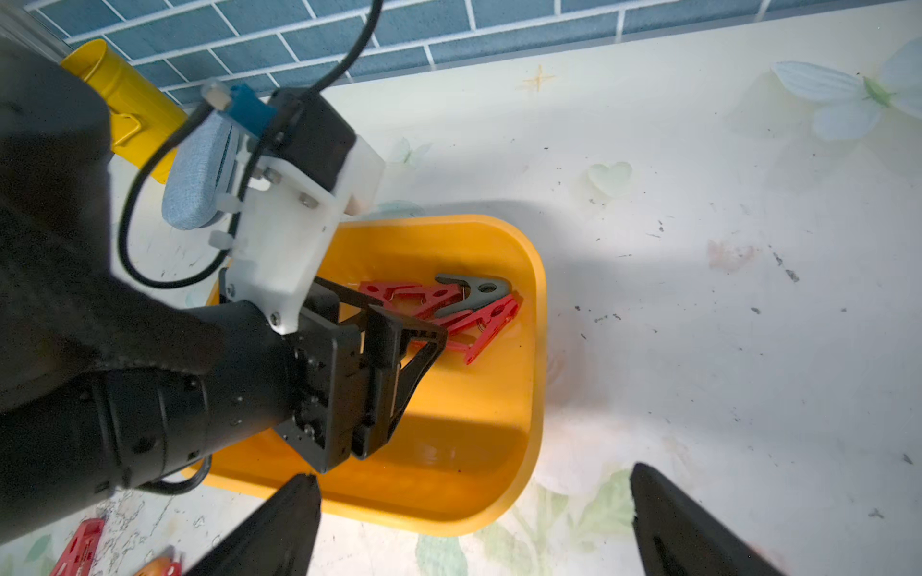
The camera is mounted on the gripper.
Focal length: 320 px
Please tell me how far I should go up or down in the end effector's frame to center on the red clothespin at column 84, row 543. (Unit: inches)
down: 7.8 in
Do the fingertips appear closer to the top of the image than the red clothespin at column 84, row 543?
yes
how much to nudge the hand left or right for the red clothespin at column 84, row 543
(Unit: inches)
left: 12.4 in
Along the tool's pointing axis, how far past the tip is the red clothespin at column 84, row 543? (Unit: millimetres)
approx. 89 mm
